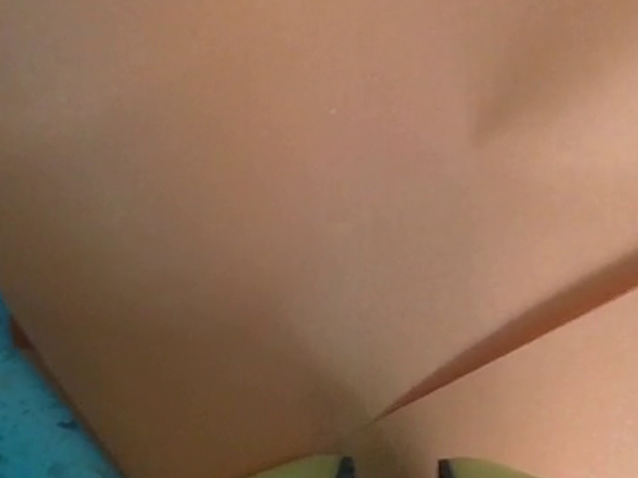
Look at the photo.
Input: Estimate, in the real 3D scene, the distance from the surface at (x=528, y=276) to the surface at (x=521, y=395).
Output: ~1.9 cm
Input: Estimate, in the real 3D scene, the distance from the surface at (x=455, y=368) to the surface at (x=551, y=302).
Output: ~2.0 cm
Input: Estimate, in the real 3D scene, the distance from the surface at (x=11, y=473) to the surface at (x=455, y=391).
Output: ~5.7 cm
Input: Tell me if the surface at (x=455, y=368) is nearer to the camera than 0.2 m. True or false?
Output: true
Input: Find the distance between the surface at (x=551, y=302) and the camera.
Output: ~10.5 cm
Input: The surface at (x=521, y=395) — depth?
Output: ~10.6 cm
